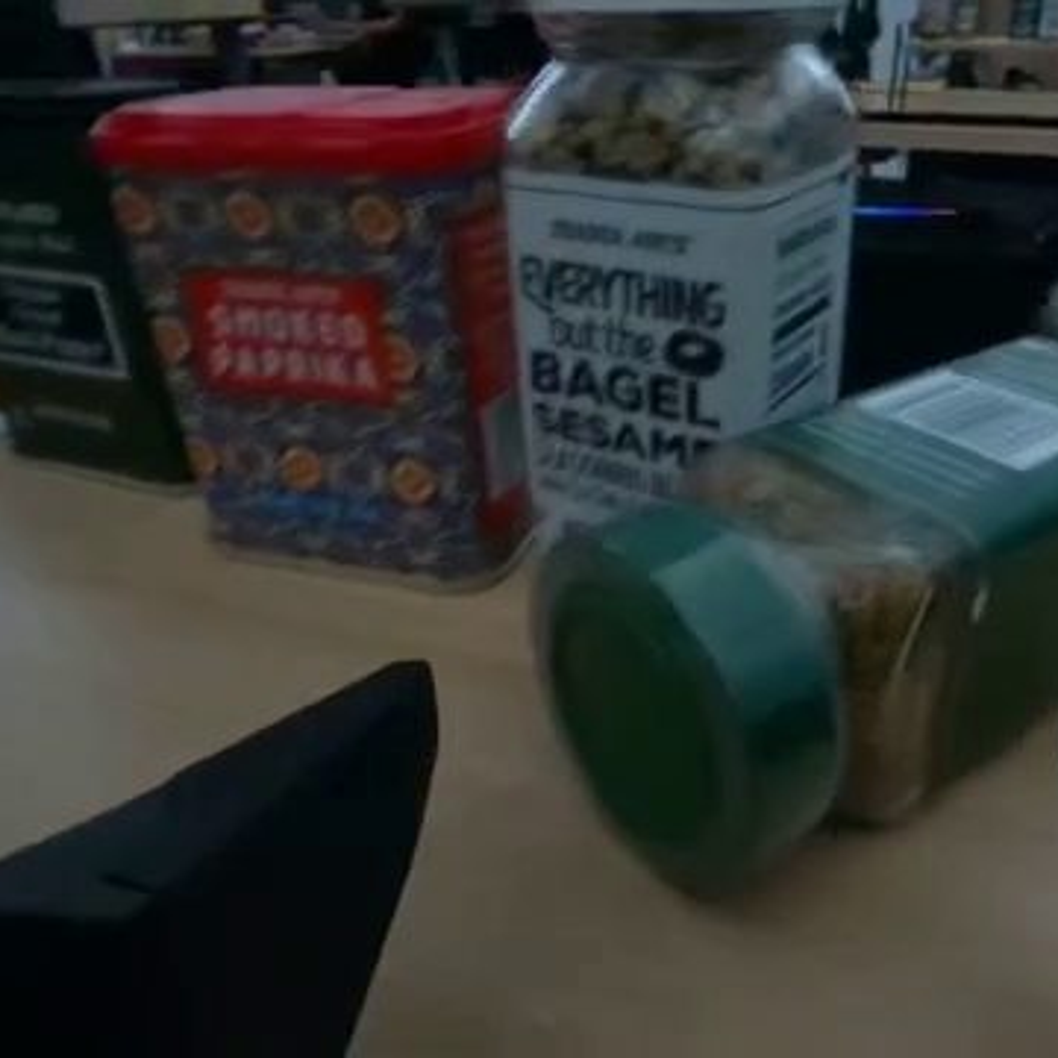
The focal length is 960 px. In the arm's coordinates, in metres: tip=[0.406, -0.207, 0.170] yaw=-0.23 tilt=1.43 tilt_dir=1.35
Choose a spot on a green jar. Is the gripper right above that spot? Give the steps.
Green jar: pixel (889, 589)
Where the gripper would land: (749, 697)
Error right in the picture: about 0.016 m
Error up in the picture: about 0.006 m
Picture right, in the arm's axes = (cos(yaw), sin(yaw)) = (cos(-0.23), sin(-0.23)) = (0.974, -0.228)
Picture up, in the arm's axes = (-sin(yaw), cos(yaw)) = (0.228, 0.974)
Move = error right * picture right + error up * picture up = 0.016 * (0.974, -0.228) + 0.006 * (0.228, 0.974) = (0.017, 0.002) m
Goal = tip + move = (0.406, -0.207) + (0.017, 0.002) = (0.423, -0.205) m
Distance to move = sqrt(0.017^2 + 0.002^2) = 0.017 m
Lined up (within 0.02 m)? 0.017 < 0.02, so yes
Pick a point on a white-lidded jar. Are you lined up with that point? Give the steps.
White-lidded jar: pixel (680, 265)
Where the gripper would land: (749, 697)
Error right in the picture: about -0.006 m
Error up in the picture: about 0.043 m
Picture right, in the arm's axes = (cos(yaw), sin(yaw)) = (cos(-0.23), sin(-0.23)) = (0.974, -0.228)
Picture up, in the arm's axes = (-sin(yaw), cos(yaw)) = (0.228, 0.974)
Move = error right * picture right + error up * picture up = -0.006 * (0.974, -0.228) + 0.043 * (0.228, 0.974) = (0.004, 0.043) m
Goal = tip + move = (0.406, -0.207) + (0.004, 0.043) = (0.410, -0.164) m
Distance to move = sqrt(0.004^2 + 0.043^2) = 0.043 m
Lined up (within 0.02 m)? 0.043 >= 0.02, so no
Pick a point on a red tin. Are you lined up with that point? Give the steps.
Red tin: pixel (312, 324)
Where the gripper would land: (749, 697)
Error right in the picture: about -0.067 m
Error up in the picture: about 0.068 m
Picture right, in the arm's axes = (cos(yaw), sin(yaw)) = (cos(-0.23), sin(-0.23)) = (0.974, -0.228)
Picture up, in the arm's axes = (-sin(yaw), cos(yaw)) = (0.228, 0.974)
Move = error right * picture right + error up * picture up = -0.067 * (0.974, -0.228) + 0.068 * (0.228, 0.974) = (-0.050, 0.082) m
Goal = tip + move = (0.406, -0.207) + (-0.050, 0.082) = (0.356, -0.125) m
Distance to move = sqrt((-0.050)^2 + 0.082^2) = 0.096 m
Lined up (within 0.02 m)? 0.096 >= 0.02, so no
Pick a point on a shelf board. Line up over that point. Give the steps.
Shelf board: pixel (4, 677)
Where the gripper would land: (749, 697)
Error right in the picture: about -0.121 m
Error up in the picture: about 0.040 m
Picture right, in the arm's axes = (cos(yaw), sin(yaw)) = (cos(-0.23), sin(-0.23)) = (0.974, -0.228)
Picture up, in the arm's axes = (-sin(yaw), cos(yaw)) = (0.228, 0.974)
Move = error right * picture right + error up * picture up = -0.121 * (0.974, -0.228) + 0.040 * (0.228, 0.974) = (-0.109, 0.067) m
Goal = tip + move = (0.406, -0.207) + (-0.109, 0.067) = (0.297, -0.140) m
Distance to move = sqrt((-0.109)^2 + 0.067^2) = 0.128 m
Lined up before the move (within 0.02 m)? 0.128 >= 0.02, so no
